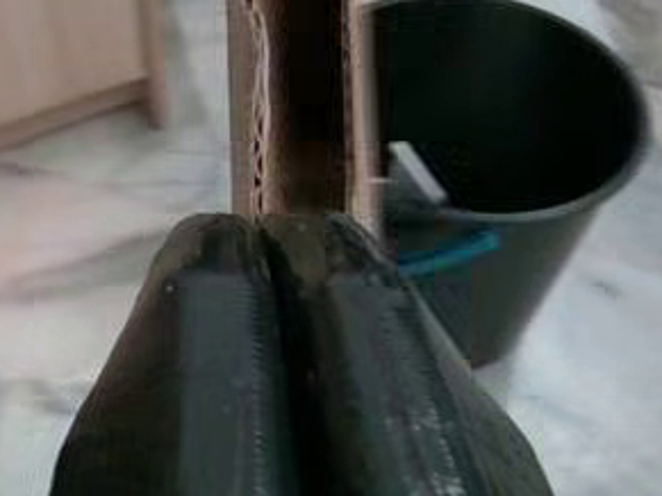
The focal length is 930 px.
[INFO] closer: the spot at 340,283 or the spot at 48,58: The spot at 340,283.
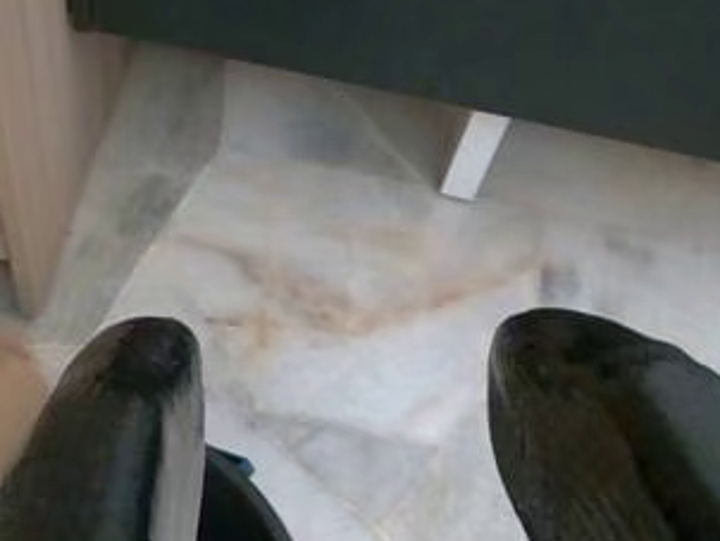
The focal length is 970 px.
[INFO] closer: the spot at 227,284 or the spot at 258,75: The spot at 227,284.
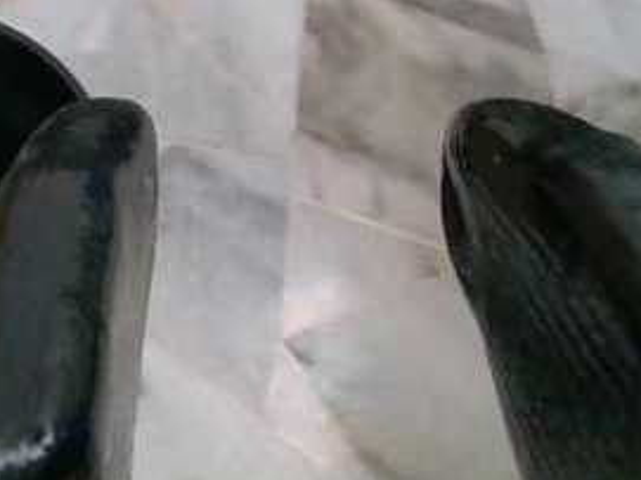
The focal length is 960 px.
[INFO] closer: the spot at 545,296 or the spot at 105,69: The spot at 545,296.
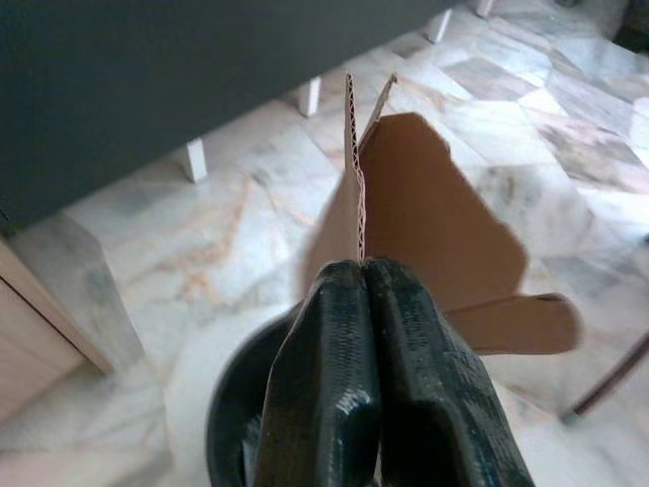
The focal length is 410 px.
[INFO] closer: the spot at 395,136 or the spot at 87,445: The spot at 395,136.
